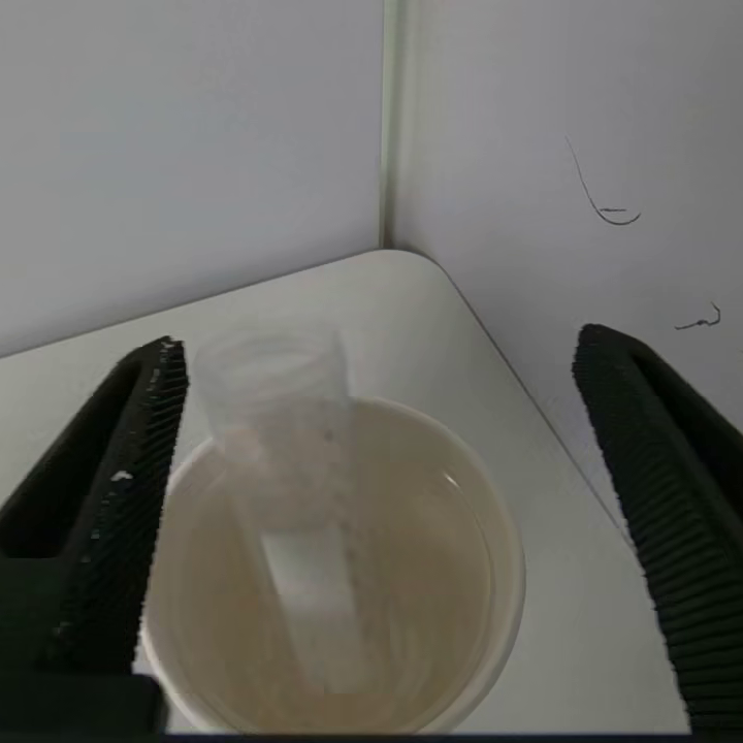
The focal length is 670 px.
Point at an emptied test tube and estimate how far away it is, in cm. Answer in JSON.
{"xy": [270, 369], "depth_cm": 27.2}
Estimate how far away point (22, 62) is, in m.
0.212
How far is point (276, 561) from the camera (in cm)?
14.9
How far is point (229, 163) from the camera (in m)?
0.268
